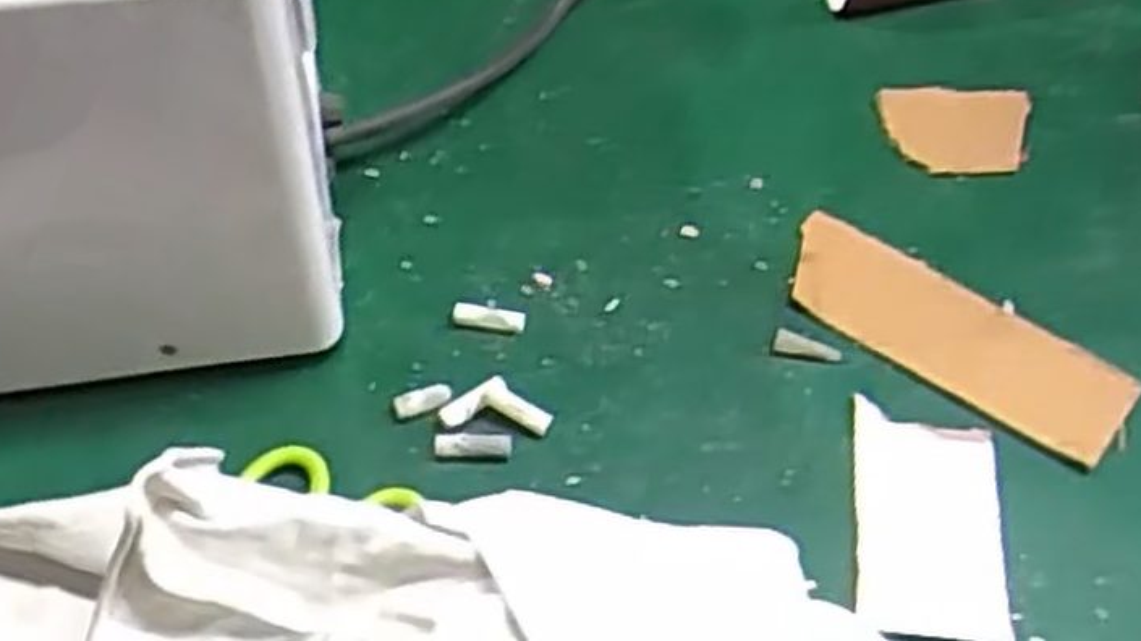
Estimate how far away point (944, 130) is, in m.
0.47
